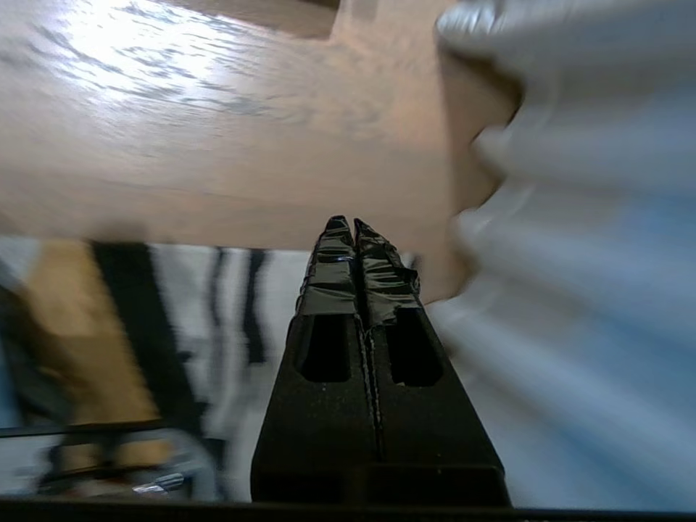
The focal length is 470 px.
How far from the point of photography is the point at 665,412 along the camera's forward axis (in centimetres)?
60.3

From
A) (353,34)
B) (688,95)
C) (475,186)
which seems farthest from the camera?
(475,186)

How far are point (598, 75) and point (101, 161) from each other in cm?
78.4

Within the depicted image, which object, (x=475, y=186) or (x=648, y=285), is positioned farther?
(x=475, y=186)

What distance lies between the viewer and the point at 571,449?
0.71 m

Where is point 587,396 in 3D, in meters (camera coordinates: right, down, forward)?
(0.341, 0.194, 0.699)

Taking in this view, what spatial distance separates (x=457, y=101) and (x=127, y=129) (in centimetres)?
58.7

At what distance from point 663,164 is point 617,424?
351mm

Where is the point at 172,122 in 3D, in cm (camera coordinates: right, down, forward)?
(-27.0, -21.1, 69.3)

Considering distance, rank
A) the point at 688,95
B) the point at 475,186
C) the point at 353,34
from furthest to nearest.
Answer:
the point at 475,186, the point at 353,34, the point at 688,95

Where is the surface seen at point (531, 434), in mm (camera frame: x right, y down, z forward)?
(293, 280, 779)

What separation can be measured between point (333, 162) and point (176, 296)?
1.159 ft

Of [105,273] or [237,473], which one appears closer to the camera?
[105,273]

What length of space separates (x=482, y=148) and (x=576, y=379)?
45.1cm

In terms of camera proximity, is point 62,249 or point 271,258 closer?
point 62,249

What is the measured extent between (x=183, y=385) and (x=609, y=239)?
715mm

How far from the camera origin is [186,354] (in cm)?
78.3

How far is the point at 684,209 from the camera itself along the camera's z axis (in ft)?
2.05

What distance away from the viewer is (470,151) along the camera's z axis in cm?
93.3

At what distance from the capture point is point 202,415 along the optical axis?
82.1cm

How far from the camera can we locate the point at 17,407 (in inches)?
18.94

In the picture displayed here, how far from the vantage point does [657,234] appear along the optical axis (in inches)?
25.63

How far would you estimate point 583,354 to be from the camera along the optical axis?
0.72 meters
